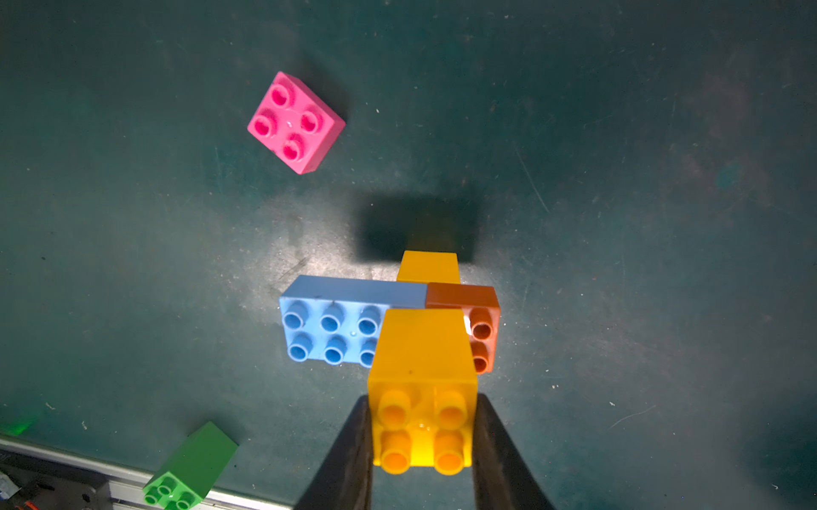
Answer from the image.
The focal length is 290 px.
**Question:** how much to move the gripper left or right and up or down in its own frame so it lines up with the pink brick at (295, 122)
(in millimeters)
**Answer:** left: 59mm / up: 78mm

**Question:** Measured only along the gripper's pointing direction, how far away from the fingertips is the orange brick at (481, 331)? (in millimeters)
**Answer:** approx. 33mm

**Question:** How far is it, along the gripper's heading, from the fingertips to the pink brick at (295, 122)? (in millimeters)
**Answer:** approx. 88mm

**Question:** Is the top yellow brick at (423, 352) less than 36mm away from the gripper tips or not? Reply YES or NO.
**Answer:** YES

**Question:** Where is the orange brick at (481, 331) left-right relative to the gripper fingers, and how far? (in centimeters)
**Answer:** right: 2.8cm

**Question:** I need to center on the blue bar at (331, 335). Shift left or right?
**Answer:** left

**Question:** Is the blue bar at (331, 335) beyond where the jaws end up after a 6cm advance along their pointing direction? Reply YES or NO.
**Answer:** NO

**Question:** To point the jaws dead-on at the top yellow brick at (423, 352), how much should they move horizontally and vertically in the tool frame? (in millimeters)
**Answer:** right: 2mm / up: 20mm

